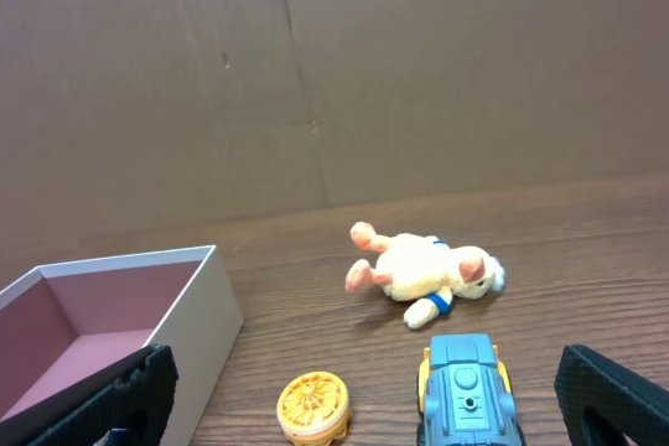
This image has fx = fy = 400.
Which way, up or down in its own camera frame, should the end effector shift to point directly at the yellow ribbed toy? down
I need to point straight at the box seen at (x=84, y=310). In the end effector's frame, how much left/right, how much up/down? left by 29 cm / down by 19 cm
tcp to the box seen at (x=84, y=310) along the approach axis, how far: about 27 cm
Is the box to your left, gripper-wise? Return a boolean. true
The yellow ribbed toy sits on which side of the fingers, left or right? left
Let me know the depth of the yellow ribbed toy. about 28 cm
